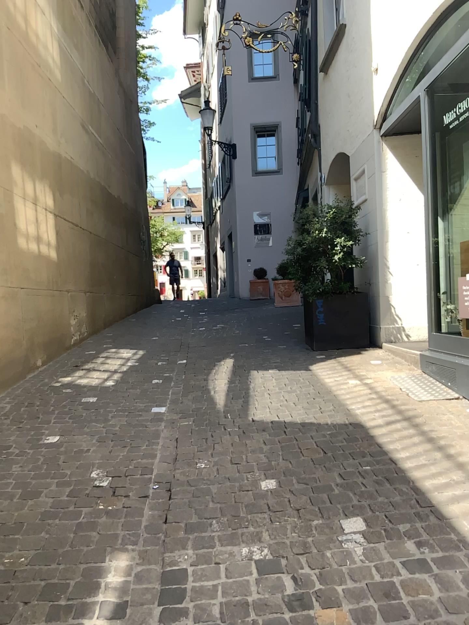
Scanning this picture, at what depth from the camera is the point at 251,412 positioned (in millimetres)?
3734

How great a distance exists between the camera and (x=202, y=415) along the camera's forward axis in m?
3.77

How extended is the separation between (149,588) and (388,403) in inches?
91.7

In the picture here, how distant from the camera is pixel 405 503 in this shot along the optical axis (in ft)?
7.74

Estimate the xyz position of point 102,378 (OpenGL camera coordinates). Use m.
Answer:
(-1.24, -0.63, -4.87)

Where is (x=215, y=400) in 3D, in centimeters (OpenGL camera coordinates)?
(-16, -70, -410)

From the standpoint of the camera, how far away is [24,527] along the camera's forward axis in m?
2.31

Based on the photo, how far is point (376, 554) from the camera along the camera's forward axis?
6.63 feet

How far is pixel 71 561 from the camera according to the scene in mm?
2082

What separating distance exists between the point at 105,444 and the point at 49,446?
335 millimetres

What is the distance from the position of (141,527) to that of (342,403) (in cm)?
192

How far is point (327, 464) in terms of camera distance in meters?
2.82

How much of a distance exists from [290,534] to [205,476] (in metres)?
0.72

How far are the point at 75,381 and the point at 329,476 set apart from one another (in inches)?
113

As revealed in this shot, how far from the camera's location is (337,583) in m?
1.88

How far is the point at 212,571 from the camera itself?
199 cm

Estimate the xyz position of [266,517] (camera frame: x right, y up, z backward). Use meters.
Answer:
(0.14, -0.93, -2.34)
